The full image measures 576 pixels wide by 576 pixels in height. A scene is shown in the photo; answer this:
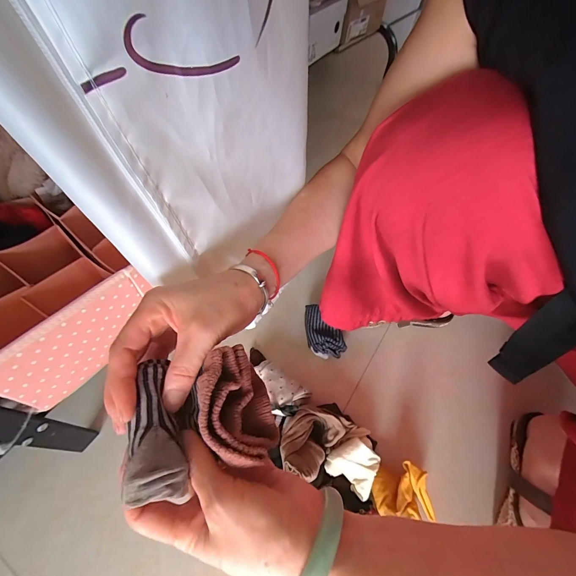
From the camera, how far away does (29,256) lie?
1.150 feet

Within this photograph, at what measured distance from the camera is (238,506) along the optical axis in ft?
0.557

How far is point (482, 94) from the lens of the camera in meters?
0.175

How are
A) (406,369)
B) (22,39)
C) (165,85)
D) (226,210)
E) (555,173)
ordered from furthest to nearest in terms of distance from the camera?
(406,369) → (226,210) → (555,173) → (165,85) → (22,39)

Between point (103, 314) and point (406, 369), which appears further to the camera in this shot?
point (406, 369)

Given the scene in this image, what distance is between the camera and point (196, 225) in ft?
0.788

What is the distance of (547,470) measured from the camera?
389 millimetres

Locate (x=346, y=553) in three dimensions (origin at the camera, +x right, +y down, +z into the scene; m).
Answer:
(0.033, 0.148, 0.166)

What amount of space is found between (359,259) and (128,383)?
25.5 centimetres

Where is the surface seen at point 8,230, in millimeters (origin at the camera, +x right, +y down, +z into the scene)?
(-321, -66, 342)

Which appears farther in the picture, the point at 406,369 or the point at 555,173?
the point at 406,369

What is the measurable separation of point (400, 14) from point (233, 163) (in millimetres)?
1934

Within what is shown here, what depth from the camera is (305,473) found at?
374mm

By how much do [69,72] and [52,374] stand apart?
0.291 metres

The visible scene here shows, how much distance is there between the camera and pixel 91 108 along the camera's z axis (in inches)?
5.46

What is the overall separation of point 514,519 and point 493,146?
0.476 metres

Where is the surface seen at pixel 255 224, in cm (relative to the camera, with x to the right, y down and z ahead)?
(-3.4, -6.6, 31.1)

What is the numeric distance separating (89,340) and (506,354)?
431mm

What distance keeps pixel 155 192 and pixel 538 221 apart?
255 millimetres

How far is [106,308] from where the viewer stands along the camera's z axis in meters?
0.310

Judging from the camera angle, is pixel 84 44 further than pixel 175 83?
No

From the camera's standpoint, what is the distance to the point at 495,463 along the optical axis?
1.532ft

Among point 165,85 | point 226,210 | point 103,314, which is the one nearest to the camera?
point 165,85
